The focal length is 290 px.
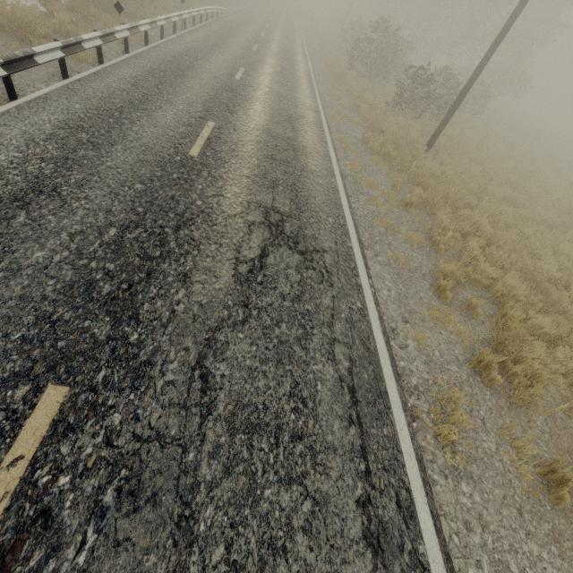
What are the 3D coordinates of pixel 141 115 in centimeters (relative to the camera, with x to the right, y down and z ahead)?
(-347, -406, 682)

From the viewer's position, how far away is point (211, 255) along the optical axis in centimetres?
432

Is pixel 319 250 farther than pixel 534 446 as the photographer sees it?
Yes

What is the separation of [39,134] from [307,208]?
5185 millimetres

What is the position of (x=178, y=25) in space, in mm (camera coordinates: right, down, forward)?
(-6278, -15187, 16672)

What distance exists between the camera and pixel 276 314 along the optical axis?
12.9 ft

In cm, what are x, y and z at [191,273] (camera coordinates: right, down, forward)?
(-132, -18, 396)

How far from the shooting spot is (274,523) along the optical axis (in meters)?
2.43

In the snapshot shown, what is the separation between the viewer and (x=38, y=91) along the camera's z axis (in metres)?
6.45

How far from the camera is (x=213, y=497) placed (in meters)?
2.41

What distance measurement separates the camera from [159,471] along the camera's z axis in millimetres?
2418

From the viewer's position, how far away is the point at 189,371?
120 inches

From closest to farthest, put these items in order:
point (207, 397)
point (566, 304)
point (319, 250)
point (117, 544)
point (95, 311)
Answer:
point (117, 544) < point (207, 397) < point (95, 311) < point (319, 250) < point (566, 304)

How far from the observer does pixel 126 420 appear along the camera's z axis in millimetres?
2592

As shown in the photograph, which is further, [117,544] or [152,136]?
[152,136]

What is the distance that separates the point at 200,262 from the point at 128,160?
116 inches

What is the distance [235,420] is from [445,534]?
242 cm

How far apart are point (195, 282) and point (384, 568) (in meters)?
3.53

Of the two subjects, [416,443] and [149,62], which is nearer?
[416,443]

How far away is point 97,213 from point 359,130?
11.6 m

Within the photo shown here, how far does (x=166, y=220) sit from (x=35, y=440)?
3202 mm

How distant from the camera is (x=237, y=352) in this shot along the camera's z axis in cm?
338

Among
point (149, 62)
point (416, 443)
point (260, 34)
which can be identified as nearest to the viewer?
point (416, 443)
